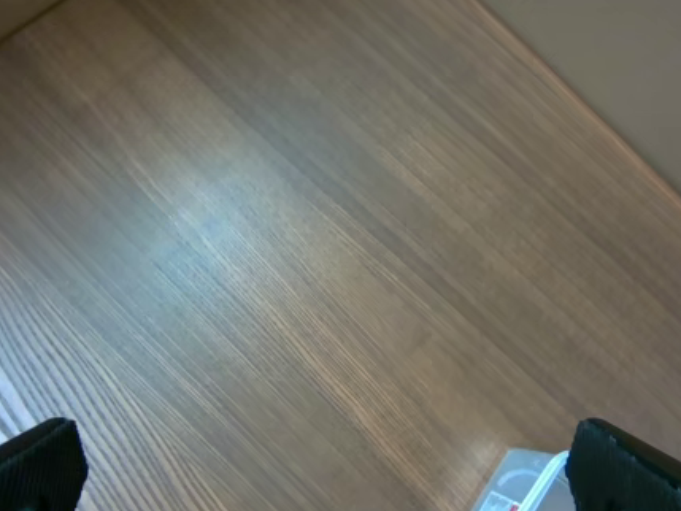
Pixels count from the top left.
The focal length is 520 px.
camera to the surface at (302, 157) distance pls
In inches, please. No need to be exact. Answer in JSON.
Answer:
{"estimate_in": 19}
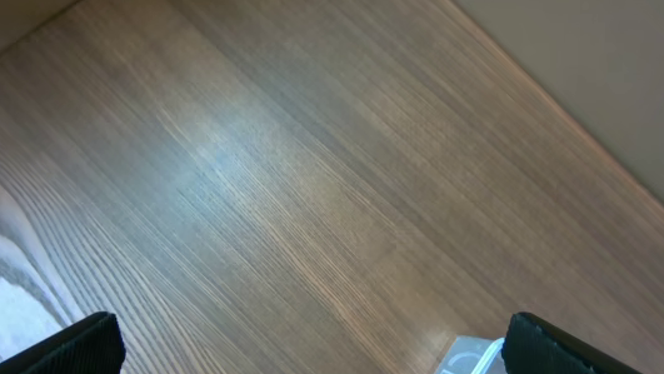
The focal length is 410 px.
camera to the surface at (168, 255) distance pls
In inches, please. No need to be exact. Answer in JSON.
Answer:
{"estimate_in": 17}
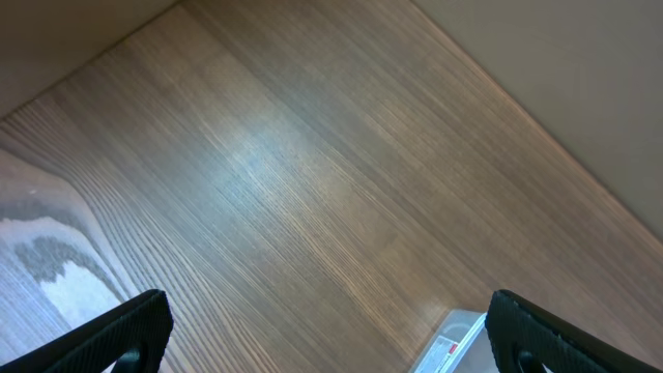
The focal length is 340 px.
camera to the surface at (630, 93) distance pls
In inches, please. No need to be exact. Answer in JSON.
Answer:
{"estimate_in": 16}
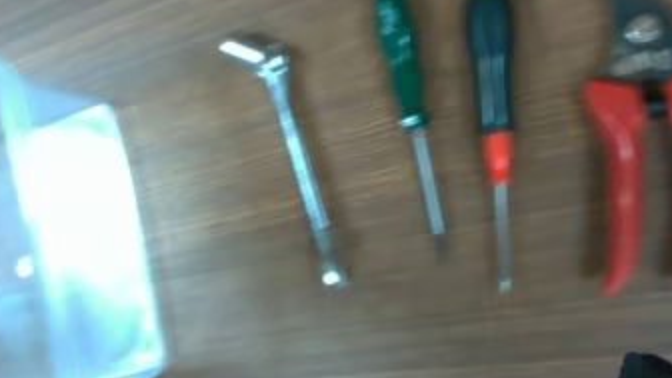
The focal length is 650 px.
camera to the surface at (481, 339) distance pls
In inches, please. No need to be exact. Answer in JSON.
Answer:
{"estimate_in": 13}
